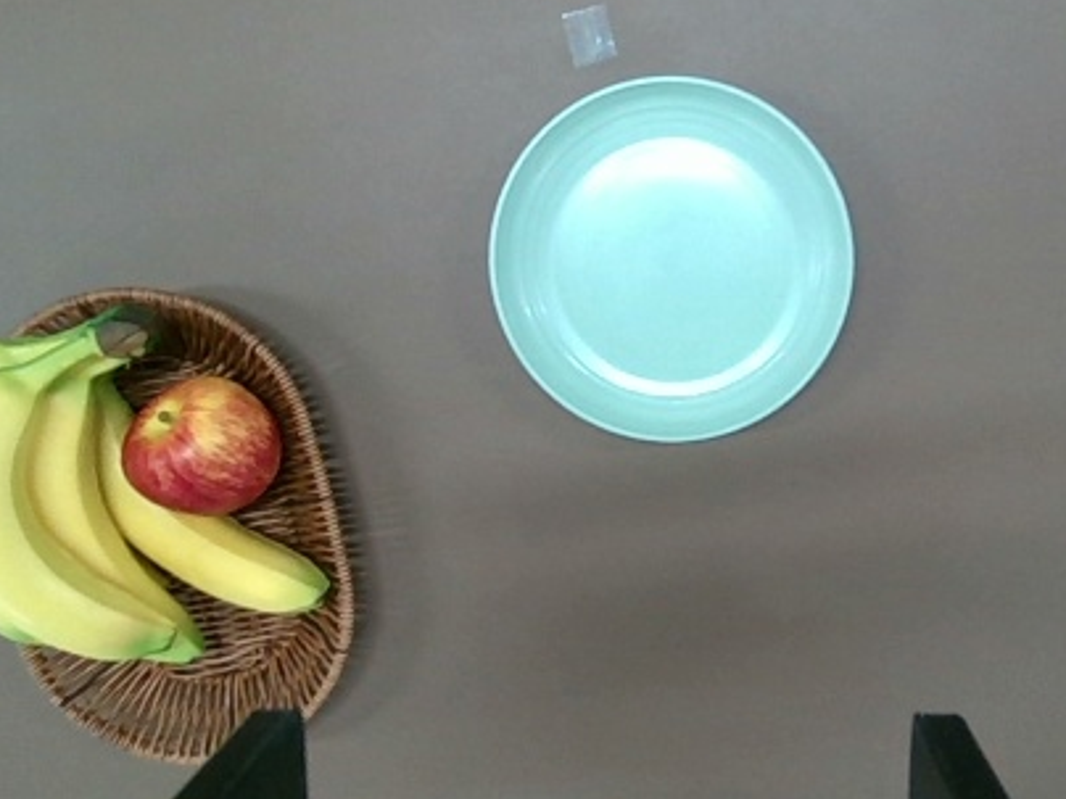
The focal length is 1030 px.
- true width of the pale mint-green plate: 19.5 cm.
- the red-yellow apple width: 7.3 cm.
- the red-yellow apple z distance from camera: 52.5 cm.
